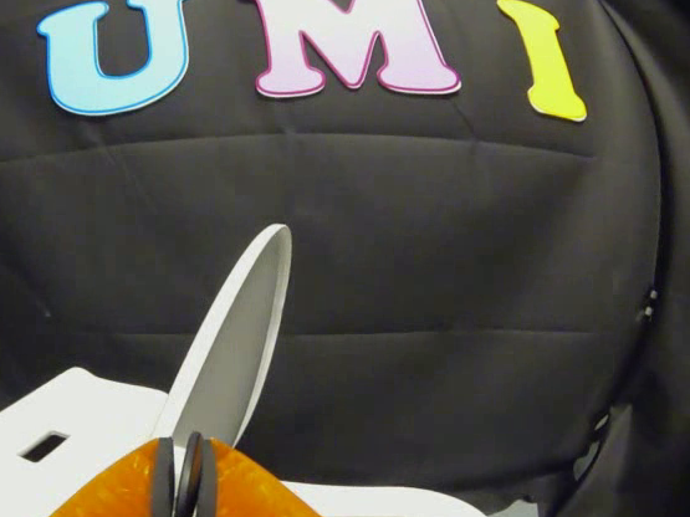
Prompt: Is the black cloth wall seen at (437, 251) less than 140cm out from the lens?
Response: yes

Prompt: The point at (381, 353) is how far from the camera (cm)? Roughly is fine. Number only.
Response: 72

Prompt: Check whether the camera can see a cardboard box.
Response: no

